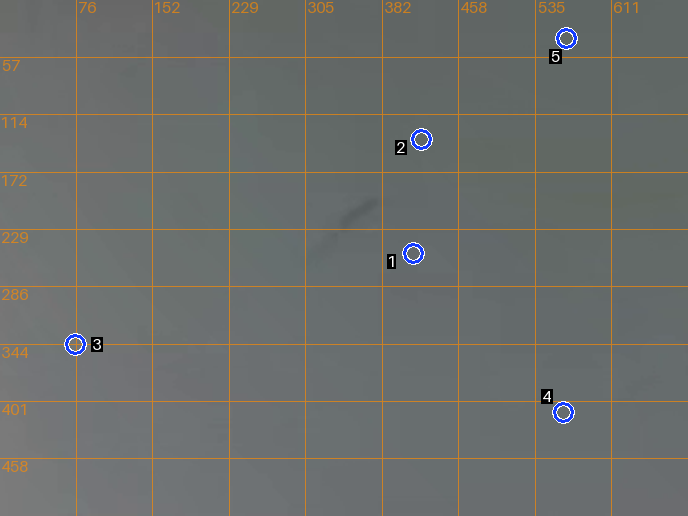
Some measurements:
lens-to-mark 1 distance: 0.795 m.
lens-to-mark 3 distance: 0.829 m.
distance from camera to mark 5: 0.790 m.
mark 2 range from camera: 0.800 m.
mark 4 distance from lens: 0.770 m.
